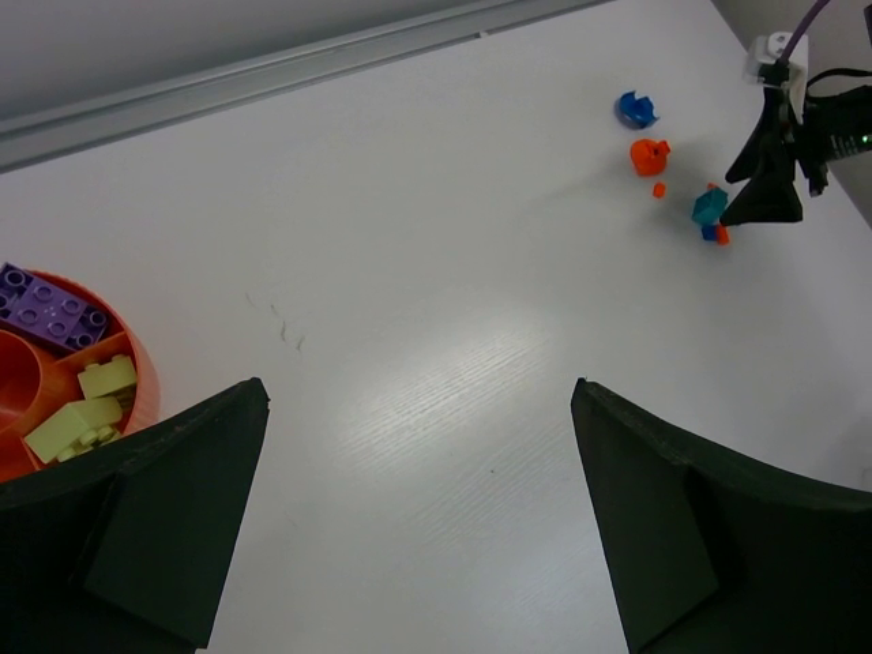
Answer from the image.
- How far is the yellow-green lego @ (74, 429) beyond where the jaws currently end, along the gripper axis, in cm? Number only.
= 6.9
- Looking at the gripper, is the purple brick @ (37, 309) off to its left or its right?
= left
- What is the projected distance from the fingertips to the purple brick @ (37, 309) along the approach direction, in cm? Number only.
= 13.1
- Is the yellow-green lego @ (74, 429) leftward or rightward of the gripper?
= left
